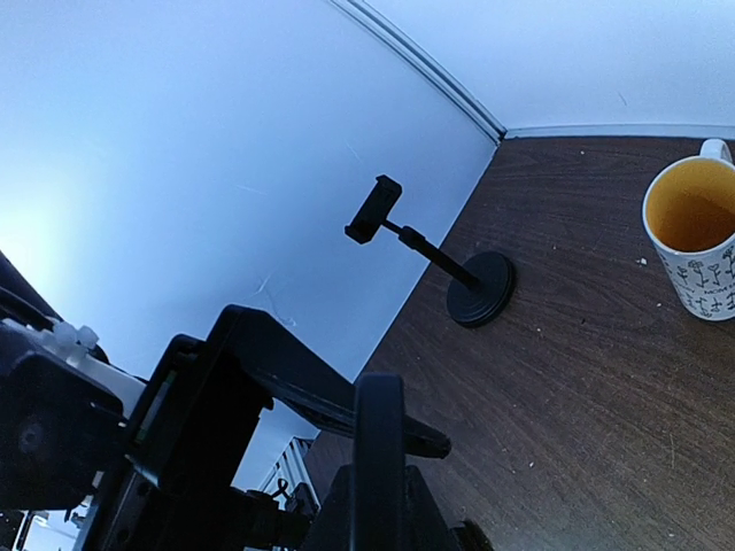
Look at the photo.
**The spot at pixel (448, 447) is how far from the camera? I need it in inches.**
4.6 in from the camera.

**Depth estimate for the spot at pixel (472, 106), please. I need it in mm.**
That's 667 mm.

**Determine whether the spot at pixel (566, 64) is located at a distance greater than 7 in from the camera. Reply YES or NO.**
YES

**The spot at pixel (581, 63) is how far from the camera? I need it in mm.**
Maybe 408 mm.

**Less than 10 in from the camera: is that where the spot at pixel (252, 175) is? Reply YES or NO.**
NO

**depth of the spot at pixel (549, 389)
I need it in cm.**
It's 36.5 cm away.

